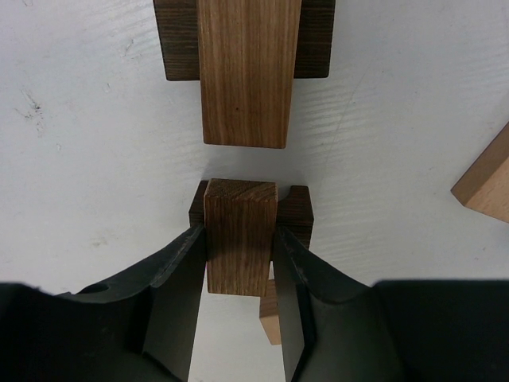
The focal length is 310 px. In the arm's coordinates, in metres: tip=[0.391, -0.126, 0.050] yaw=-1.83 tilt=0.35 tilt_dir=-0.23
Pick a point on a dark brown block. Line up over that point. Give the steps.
Dark brown block: at (297, 208)
Where the gripper would land: (240, 231)
Error right in the picture ≈ 0.028 m
Error up in the picture ≈ 0.007 m
Picture right, in the arm's axes = (cos(yaw), sin(yaw)) = (cos(-1.83), sin(-1.83)) = (-0.256, -0.967)
Picture up, in the arm's axes = (-sin(yaw), cos(yaw)) = (0.967, -0.256)
Move = error right · picture right + error up · picture up = 0.028 · (-0.256, -0.967) + 0.007 · (0.967, -0.256) = (0.000, -0.029) m
Goal = tip + move = (0.391, -0.126) + (0.000, -0.029) = (0.391, -0.155) m
Distance to move = √(0.000² + (-0.029)²) = 0.029 m
Lined up already (within 0.02 m)? 0.029 ≥ 0.02, so no
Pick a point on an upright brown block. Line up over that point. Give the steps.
Upright brown block: at (238, 214)
Where the gripper would land: (240, 231)
Error right in the picture ≈ 0.000 m
Error up in the picture ≈ 0.019 m
Picture right, in the arm's axes = (cos(yaw), sin(yaw)) = (cos(-1.83), sin(-1.83)) = (-0.256, -0.967)
Picture up, in the arm's axes = (-sin(yaw), cos(yaw)) = (0.967, -0.256)
Move = error right · picture right + error up · picture up = 0.000 · (-0.256, -0.967) + 0.019 · (0.967, -0.256) = (0.018, -0.005) m
Goal = tip + move = (0.391, -0.126) + (0.018, -0.005) = (0.409, -0.131) m
Distance to move = √(0.018² + (-0.005)²) = 0.019 m
Lined up already (within 0.02 m)? 0.019 < 0.02, so yes
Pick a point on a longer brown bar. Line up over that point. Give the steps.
Longer brown bar: at (248, 72)
Where the gripper would land: (240, 231)
Error right in the picture ≈ 0.005 m
Error up in the picture ≈ 0.075 m
Picture right, in the arm's axes = (cos(yaw), sin(yaw)) = (cos(-1.83), sin(-1.83)) = (-0.256, -0.967)
Picture up, in the arm's axes = (-sin(yaw), cos(yaw)) = (0.967, -0.256)
Move = error right · picture right + error up · picture up = 0.005 · (-0.256, -0.967) + 0.075 · (0.967, -0.256) = (0.071, -0.024) m
Goal = tip + move = (0.391, -0.126) + (0.071, -0.024) = (0.462, -0.150) m
Distance to move = √(0.071² + (-0.024)²) = 0.075 m
Lined up already (within 0.02 m)? 0.075 ≥ 0.02, so no
